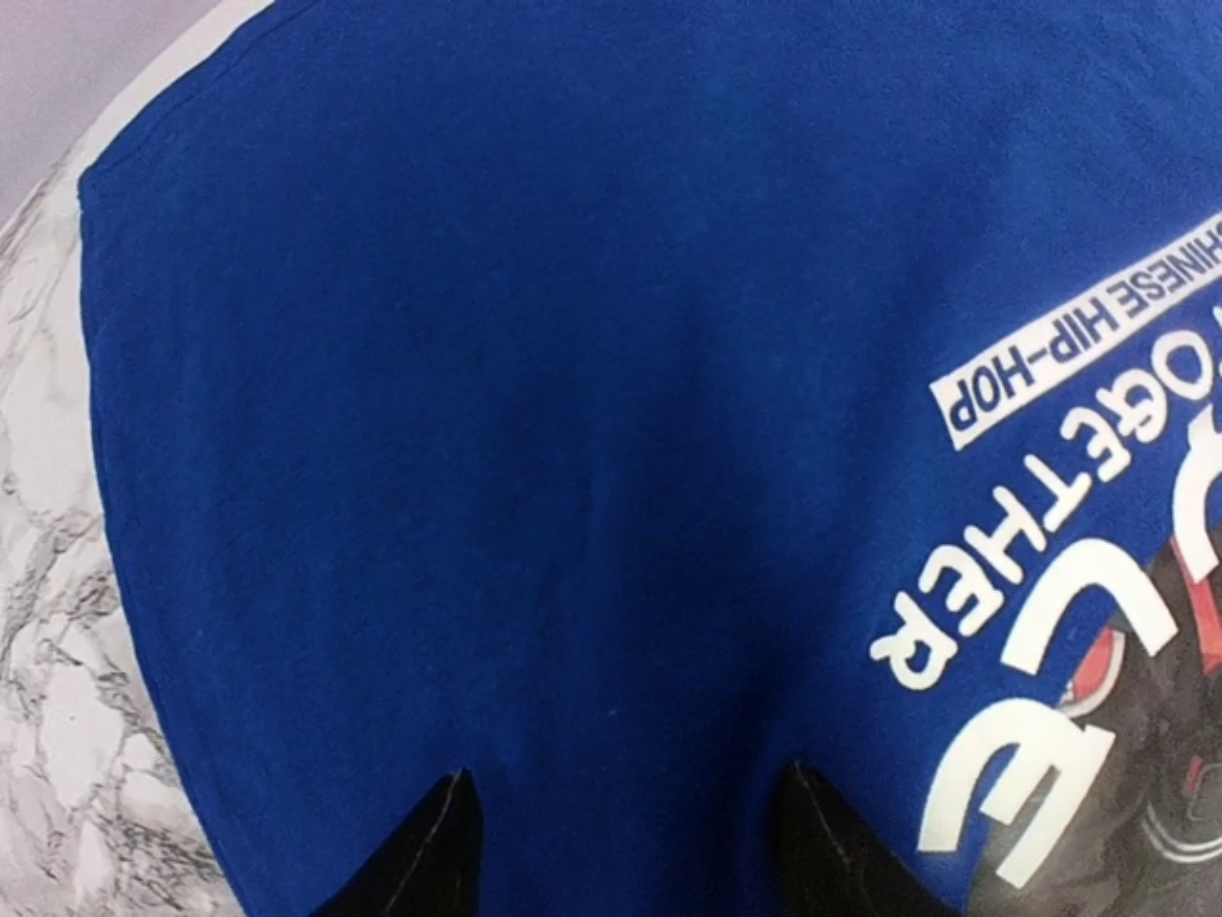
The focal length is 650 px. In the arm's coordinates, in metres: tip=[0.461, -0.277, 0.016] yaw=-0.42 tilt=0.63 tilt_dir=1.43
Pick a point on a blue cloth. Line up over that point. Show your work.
Blue cloth: pixel (524, 333)
Going straight down, the gripper lands at: (638, 791)
Gap right in the image ≈ -0.021 m
Gap up in the image ≈ 0.084 m
Image right, in the arm's axes = (cos(yaw), sin(yaw)) = (cos(-0.42), sin(-0.42)) = (0.913, -0.408)
Image up, in the arm's axes = (-sin(yaw), cos(yaw)) = (0.408, 0.913)
Move = gap right × image right + gap up × image up = -0.021 × (0.913, -0.408) + 0.084 × (0.408, 0.913) = (0.015, 0.085) m
Goal = tip + move = (0.461, -0.277) + (0.015, 0.085) = (0.476, -0.192) m
Length of the move = √(0.015² + 0.085²) = 0.086 m
Already lined up (within 0.02 m)? 0.086 ≥ 0.02, so no
